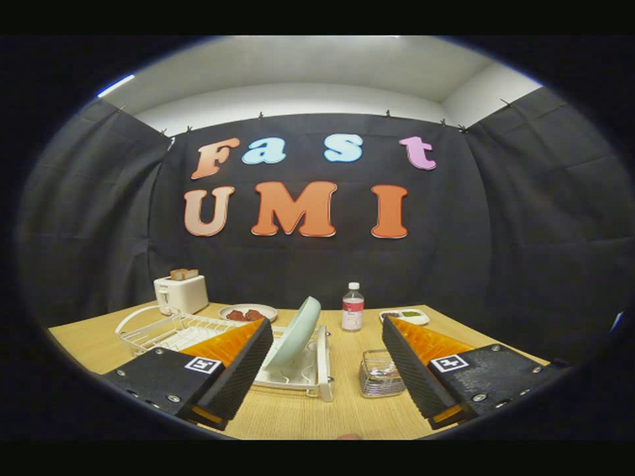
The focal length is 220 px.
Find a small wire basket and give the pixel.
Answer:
(380, 374)

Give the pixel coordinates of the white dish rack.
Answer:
(327, 371)

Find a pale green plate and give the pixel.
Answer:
(293, 334)

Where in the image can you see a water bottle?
(352, 307)

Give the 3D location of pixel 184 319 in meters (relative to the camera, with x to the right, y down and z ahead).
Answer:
(-0.435, 0.300, 0.563)

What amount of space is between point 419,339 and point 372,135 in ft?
3.406

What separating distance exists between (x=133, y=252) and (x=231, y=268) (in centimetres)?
56.6

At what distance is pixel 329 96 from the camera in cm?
112.4

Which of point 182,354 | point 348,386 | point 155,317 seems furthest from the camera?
point 155,317

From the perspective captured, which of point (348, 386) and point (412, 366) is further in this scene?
point (348, 386)

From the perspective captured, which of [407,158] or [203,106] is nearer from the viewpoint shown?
[407,158]

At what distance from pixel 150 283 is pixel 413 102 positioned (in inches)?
82.54

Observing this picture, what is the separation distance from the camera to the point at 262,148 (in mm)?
909

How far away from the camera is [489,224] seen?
79.6 cm

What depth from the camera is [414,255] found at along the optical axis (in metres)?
0.841

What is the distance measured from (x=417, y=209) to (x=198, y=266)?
100.1 cm

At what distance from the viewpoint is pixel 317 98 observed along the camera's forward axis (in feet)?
3.669

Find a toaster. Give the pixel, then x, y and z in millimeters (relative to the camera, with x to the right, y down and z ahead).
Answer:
[180,292], at (-453, 201, 592)

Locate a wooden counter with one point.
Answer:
[303, 416]

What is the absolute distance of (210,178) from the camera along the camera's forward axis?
2.959ft

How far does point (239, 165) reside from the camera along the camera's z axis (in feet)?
2.961

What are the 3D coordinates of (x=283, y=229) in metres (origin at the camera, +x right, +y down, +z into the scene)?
(-0.137, -0.039, 0.865)

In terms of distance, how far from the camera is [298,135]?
0.911 m
